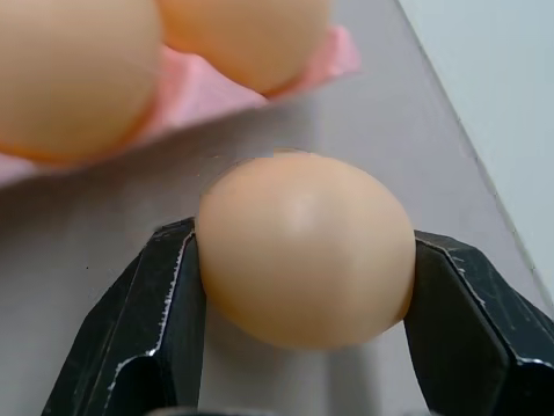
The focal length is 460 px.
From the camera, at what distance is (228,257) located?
79 millimetres

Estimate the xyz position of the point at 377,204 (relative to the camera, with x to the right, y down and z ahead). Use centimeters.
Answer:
(1.8, -0.1, 8.3)

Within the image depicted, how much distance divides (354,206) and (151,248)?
3.6 cm

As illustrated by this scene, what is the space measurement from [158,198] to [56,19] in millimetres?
44

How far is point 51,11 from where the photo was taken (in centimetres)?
6.6

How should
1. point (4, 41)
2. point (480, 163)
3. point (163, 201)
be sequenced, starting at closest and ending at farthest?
point (4, 41)
point (163, 201)
point (480, 163)

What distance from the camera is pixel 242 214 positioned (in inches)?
3.11

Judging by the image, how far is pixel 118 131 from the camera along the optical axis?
7.9 cm

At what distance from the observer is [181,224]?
92mm

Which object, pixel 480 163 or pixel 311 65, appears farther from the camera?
pixel 480 163

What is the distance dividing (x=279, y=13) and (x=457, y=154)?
0.102 metres

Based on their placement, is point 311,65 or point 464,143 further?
point 464,143

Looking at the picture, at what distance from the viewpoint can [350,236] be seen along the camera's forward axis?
7.8cm

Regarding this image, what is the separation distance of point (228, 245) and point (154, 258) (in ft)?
0.042

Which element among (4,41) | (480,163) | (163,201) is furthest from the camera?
(480,163)

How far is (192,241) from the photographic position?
84 mm

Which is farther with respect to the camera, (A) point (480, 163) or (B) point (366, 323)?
(A) point (480, 163)

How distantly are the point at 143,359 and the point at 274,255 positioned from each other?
0.027 meters

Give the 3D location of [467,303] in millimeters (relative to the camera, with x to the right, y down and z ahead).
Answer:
(28, 14, 69)

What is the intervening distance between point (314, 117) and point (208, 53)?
49mm

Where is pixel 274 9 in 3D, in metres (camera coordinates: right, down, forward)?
(-0.001, -0.040, 0.091)

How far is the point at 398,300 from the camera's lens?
0.083 metres

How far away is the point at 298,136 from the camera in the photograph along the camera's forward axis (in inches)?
5.06
